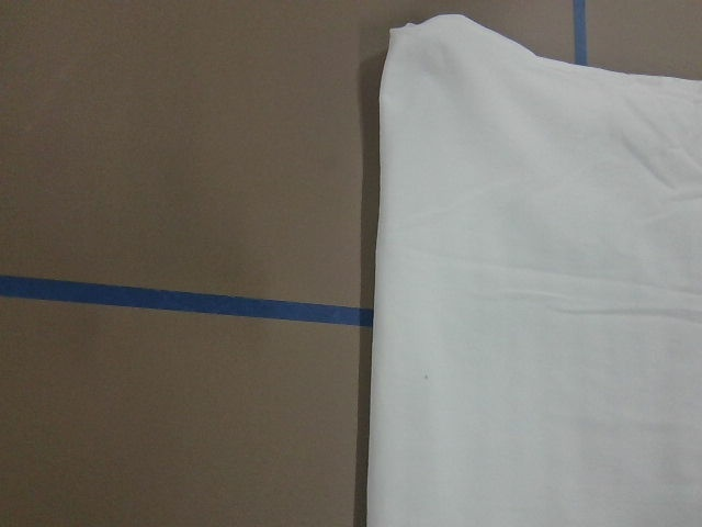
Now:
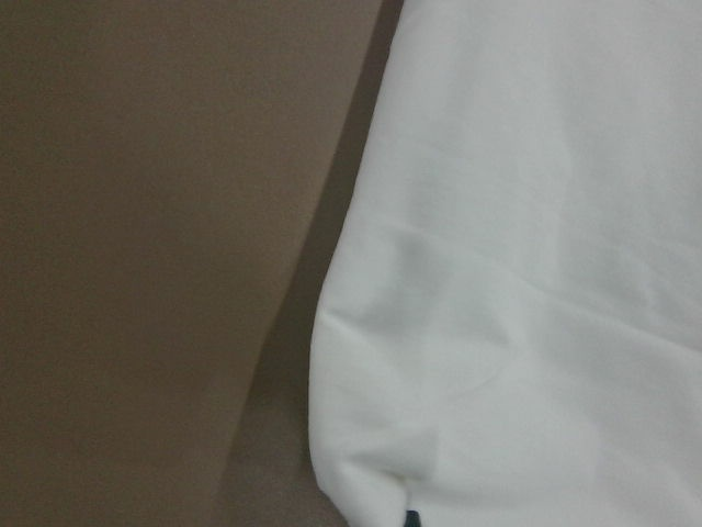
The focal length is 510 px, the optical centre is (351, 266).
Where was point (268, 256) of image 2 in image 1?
out of view
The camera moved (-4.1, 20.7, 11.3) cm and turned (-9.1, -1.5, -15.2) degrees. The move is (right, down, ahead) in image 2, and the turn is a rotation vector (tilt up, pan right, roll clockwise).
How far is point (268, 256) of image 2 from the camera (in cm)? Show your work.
Match in image 1: out of view, so can't triangulate
Depth ≈ 16.3 cm
